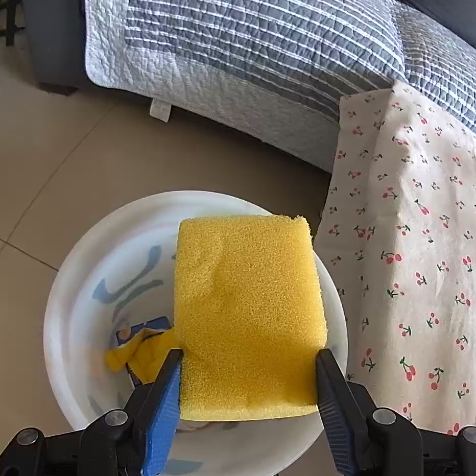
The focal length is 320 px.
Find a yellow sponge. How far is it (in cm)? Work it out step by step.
Position in the image: (246, 310)
Endpoints: (173, 320), (325, 316)
Apparent size = sqrt((325 - 173)**2 + (320 - 316)**2) = 152 px
Real size ~ 5.4 cm
Distance from the camera = focal length * real size / apparent size = 320 * 5.4 / 152 = 11.4 cm
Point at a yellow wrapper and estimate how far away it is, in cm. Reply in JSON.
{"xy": [141, 349], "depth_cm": 29.2}
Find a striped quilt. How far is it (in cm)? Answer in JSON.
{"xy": [240, 35], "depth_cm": 37.0}
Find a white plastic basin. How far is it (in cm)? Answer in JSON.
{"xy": [77, 290], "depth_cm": 17.3}
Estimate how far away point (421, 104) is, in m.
0.328
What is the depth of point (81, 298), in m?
0.187
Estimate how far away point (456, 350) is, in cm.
20.5
